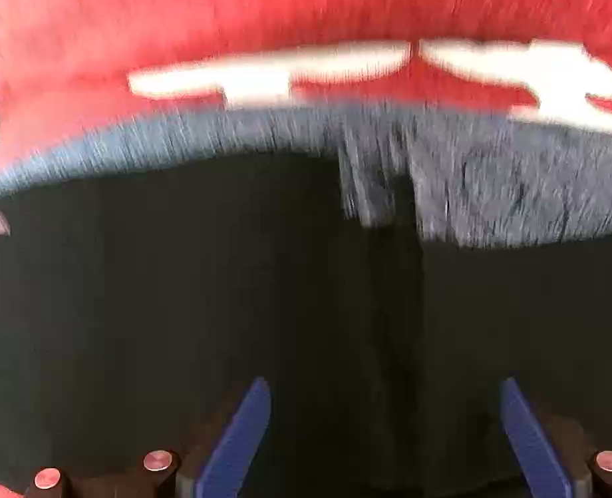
Given point (58, 240) and point (68, 419), return the one closer to the camera.
Point (68, 419) is in front.
How far apart are point (68, 419) and point (338, 24) in real space, point to point in centimetres?
About 25.0 centimeters.
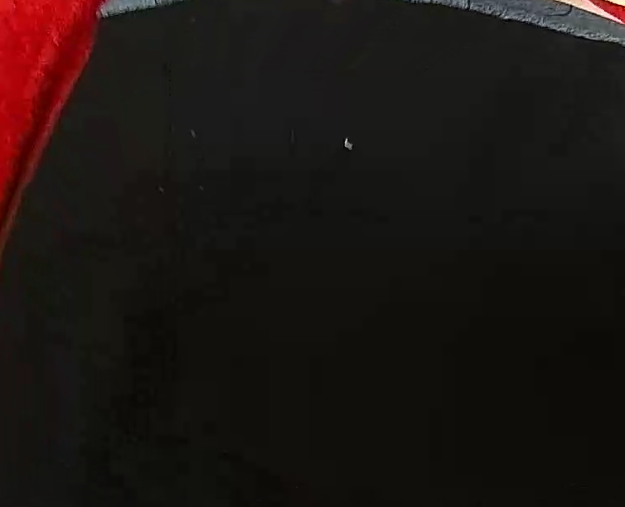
Given point (283, 377) and point (313, 78), return the one closer to the camera.
Point (283, 377) is in front.
How far apart are point (453, 109) and point (149, 97) in real space, point to point in centimetres?
About 13.4 centimeters.
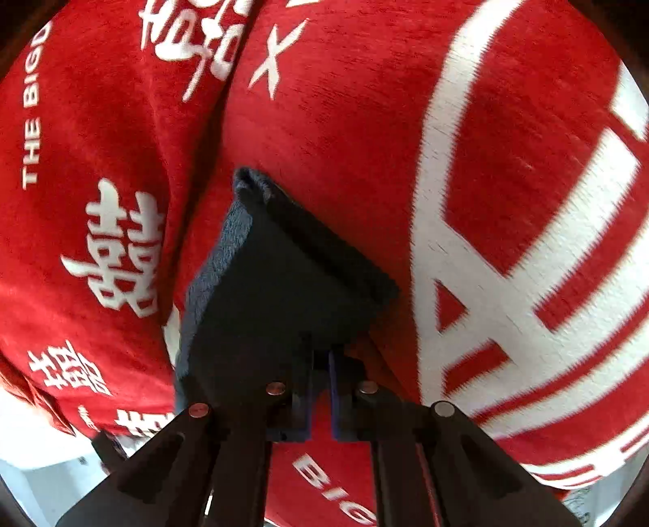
Given point (310, 204) and point (300, 398), return the one closer to the camera.
Point (300, 398) is in front.
How far apart are point (425, 319) and point (143, 312) in real space, point to point in centimetres?
About 35.5 centimeters.
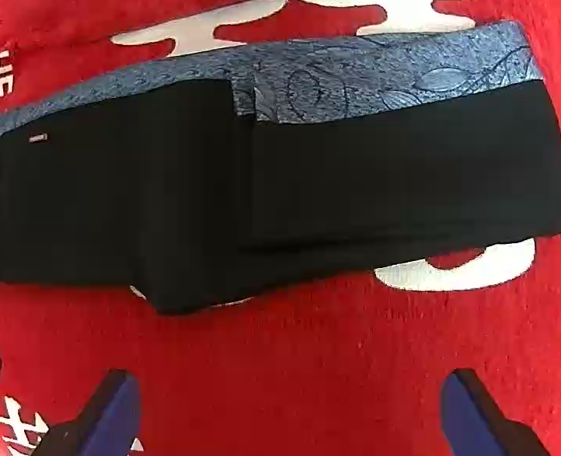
Given point (286, 24) and point (476, 172), return the one closer to the camera.
Point (476, 172) is in front.
How far apart are point (367, 230) and point (514, 178) in real space, point to point in centimetres?
About 10.8 centimeters.
